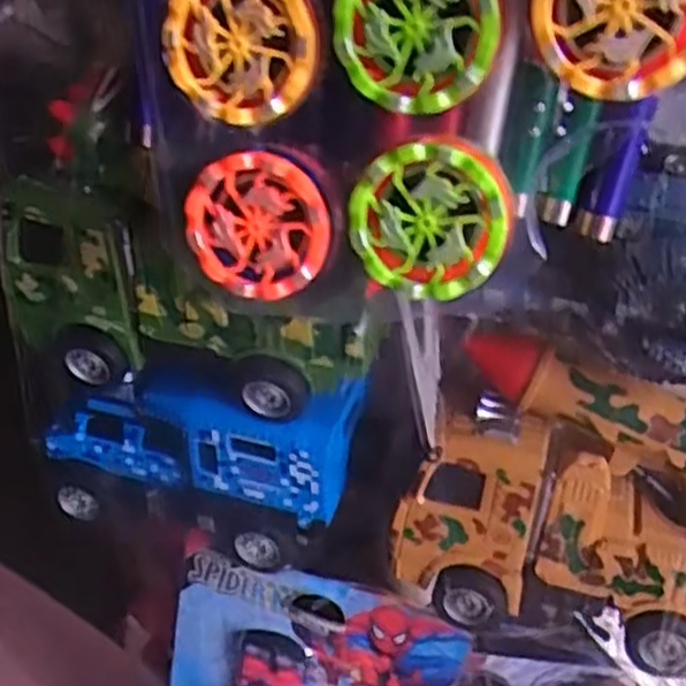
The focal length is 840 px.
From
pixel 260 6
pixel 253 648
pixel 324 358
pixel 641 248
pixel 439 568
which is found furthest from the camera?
pixel 253 648

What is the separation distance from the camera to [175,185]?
0.281m

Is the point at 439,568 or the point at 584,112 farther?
the point at 439,568

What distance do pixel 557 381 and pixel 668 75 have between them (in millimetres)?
139

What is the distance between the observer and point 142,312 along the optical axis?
320 millimetres

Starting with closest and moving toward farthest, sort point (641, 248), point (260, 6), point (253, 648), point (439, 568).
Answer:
point (260, 6) → point (641, 248) → point (439, 568) → point (253, 648)

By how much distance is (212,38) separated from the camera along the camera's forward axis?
0.225 m

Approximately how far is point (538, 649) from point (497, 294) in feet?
0.673

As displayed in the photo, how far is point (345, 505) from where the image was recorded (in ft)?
1.420

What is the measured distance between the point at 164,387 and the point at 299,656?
0.156 m

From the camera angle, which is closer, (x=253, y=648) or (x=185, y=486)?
(x=185, y=486)

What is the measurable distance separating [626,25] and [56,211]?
0.665ft

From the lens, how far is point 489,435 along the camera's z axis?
0.319 metres

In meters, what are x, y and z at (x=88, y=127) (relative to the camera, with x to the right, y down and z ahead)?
(-0.084, -0.071, 0.275)

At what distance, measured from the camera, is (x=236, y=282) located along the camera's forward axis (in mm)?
248

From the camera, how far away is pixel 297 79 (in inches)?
8.82

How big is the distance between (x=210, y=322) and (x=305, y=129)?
0.299 feet

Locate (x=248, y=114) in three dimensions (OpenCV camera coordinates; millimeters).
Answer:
(-26, -64, 233)

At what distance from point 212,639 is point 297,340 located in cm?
20.1

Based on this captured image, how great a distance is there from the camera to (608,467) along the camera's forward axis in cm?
31.9

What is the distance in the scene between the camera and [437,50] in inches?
8.26

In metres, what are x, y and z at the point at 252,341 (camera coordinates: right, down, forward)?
(-0.034, -0.001, 0.313)

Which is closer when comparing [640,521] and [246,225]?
[246,225]
